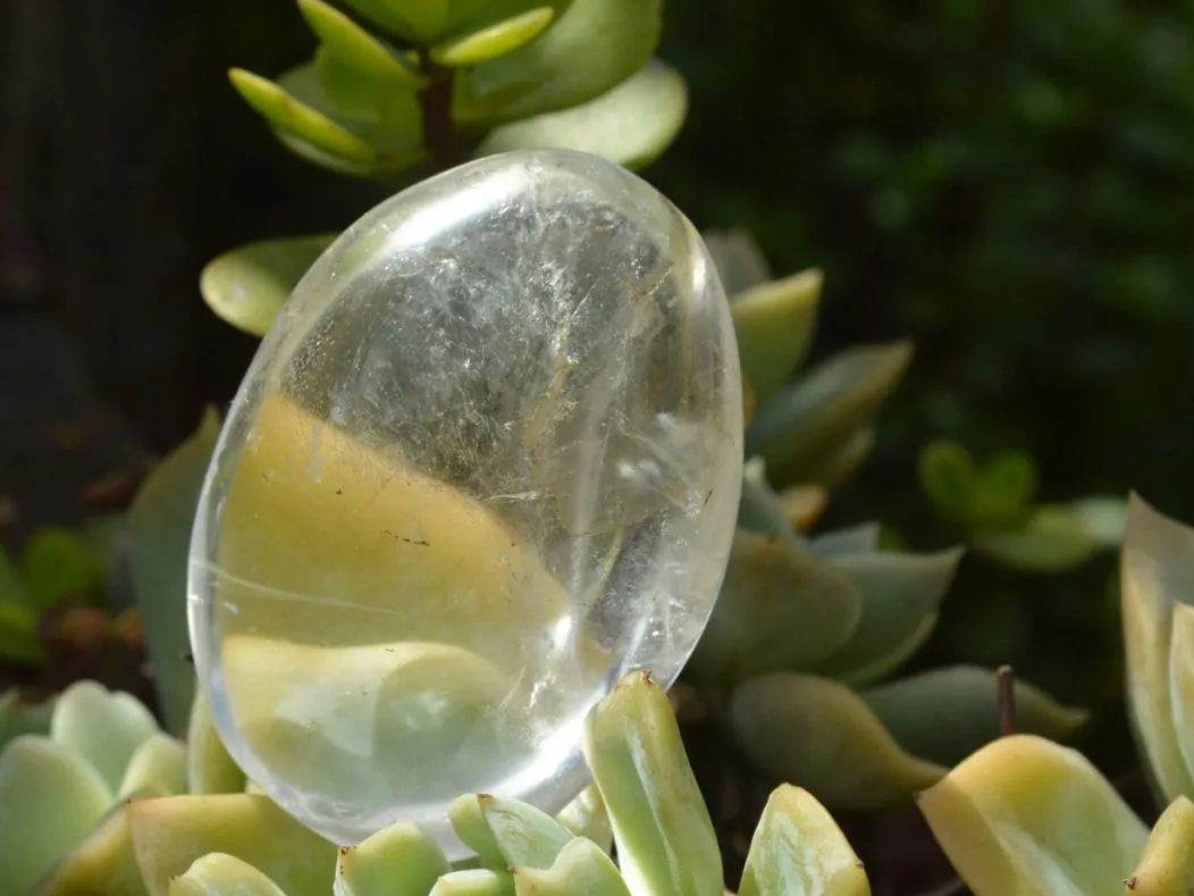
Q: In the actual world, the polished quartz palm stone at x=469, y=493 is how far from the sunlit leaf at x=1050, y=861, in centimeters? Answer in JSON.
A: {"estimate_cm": 5.6}
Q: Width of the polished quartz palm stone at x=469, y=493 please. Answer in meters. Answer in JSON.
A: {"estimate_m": 0.041}
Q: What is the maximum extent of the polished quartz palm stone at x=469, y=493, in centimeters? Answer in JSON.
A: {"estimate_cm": 5.8}
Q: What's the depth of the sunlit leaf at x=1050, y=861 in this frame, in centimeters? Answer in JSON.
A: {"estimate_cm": 21.3}
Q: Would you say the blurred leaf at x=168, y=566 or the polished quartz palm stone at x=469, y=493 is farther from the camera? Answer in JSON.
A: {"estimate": "blurred leaf"}
